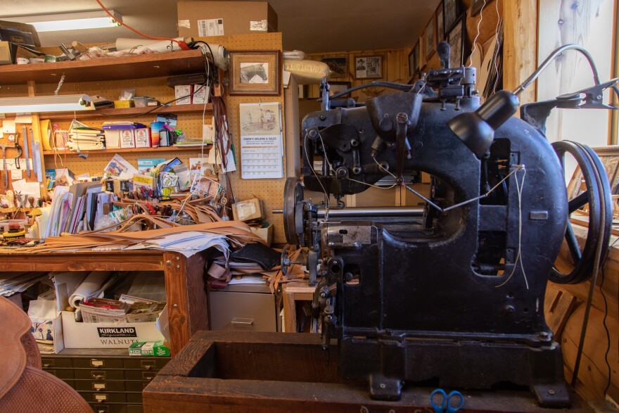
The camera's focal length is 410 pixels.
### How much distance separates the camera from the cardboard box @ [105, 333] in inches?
73.2 in

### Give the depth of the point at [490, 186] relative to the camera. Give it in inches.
35.8 in

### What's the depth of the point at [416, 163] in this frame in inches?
35.4 in

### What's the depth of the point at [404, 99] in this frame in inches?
34.1 in

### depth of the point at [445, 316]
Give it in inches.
35.0 in

